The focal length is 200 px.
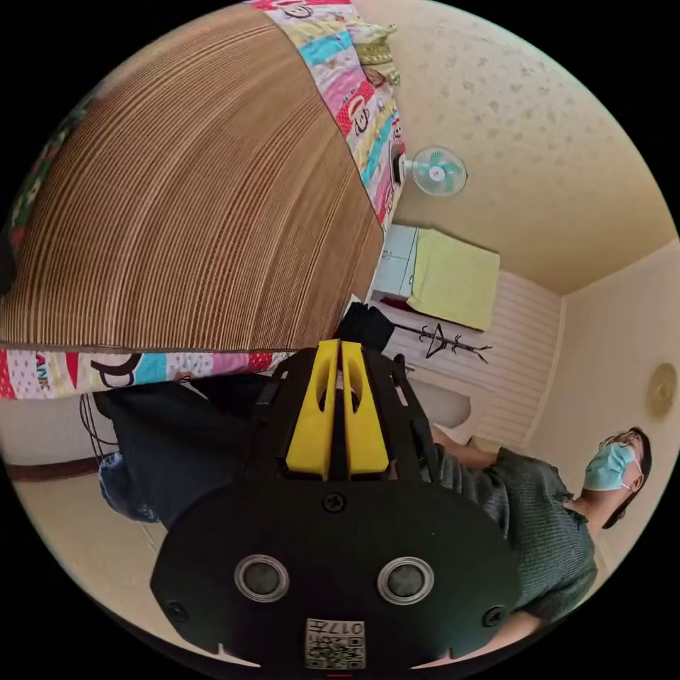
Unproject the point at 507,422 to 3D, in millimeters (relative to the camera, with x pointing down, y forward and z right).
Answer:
(997, 2001, 2199)

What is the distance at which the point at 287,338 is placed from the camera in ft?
2.206

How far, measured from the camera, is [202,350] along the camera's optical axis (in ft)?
1.221

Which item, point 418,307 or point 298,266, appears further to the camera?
point 418,307

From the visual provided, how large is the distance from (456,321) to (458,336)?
0.910ft

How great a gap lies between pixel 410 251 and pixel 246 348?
220.9cm

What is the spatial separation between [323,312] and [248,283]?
0.428 m

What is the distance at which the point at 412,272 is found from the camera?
2.082 meters

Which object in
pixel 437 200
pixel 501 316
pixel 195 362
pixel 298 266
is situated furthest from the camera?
pixel 501 316

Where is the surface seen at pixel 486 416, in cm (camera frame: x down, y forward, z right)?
(89.0, 210.9, 187.1)

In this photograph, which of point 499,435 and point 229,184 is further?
point 499,435

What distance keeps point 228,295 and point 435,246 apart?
7.756 feet

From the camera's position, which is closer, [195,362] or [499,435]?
[195,362]

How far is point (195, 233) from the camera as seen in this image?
0.277 metres

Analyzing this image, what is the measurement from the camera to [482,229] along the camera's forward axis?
1.644 m

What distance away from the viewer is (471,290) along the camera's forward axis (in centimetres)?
197.3

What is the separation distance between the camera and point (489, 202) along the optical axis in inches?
48.17

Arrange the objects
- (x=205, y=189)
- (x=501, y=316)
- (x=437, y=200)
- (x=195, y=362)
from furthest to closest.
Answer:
(x=501, y=316)
(x=437, y=200)
(x=195, y=362)
(x=205, y=189)

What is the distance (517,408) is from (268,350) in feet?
9.889

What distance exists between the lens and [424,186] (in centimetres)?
107.6

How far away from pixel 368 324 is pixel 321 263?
0.449m

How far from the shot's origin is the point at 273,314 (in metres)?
0.561

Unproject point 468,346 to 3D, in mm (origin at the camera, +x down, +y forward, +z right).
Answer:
(-17, 2176, 1554)
